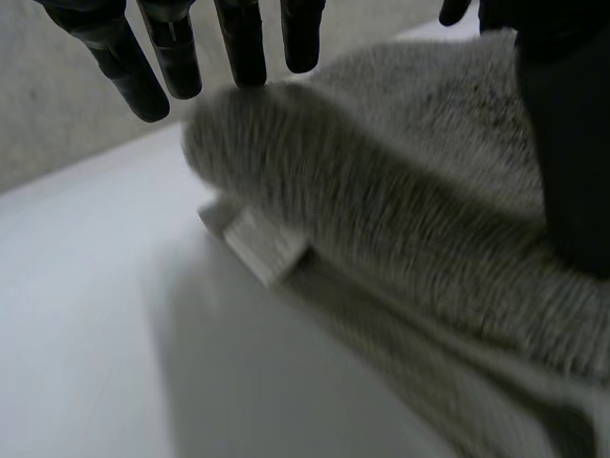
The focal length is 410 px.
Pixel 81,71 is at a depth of 551 millimetres.
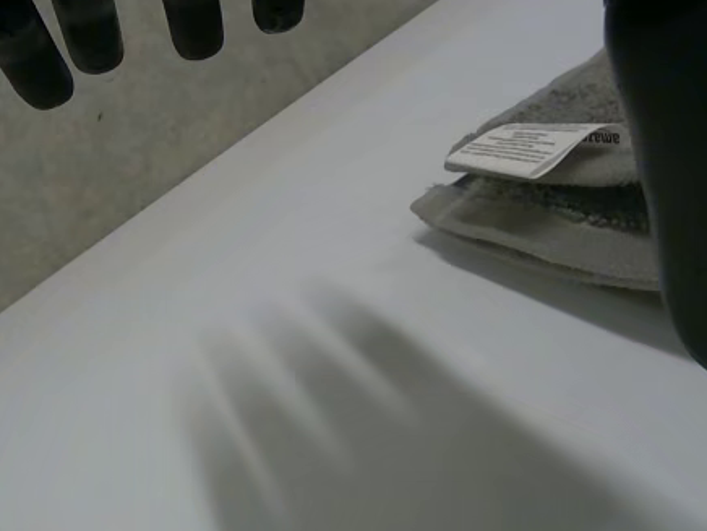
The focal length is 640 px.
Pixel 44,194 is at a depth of 601 millimetres.
